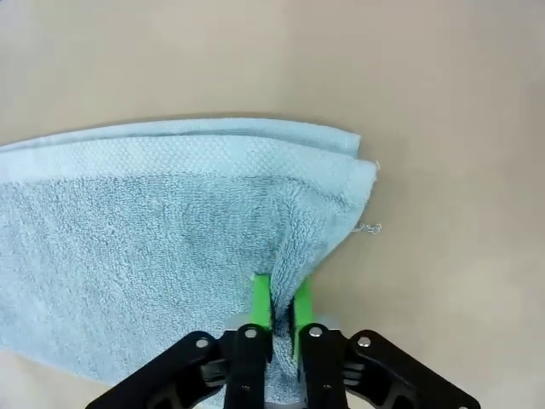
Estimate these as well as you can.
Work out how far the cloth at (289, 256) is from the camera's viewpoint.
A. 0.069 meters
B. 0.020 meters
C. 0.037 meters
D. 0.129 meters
D. 0.129 meters

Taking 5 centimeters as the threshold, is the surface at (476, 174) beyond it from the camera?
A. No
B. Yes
B. Yes

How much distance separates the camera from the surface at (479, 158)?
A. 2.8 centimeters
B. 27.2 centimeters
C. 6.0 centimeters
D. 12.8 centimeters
D. 12.8 centimeters

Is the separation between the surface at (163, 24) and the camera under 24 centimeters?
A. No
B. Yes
B. Yes

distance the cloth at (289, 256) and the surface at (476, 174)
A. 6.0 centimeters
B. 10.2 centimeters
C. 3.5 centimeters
B. 10.2 centimeters

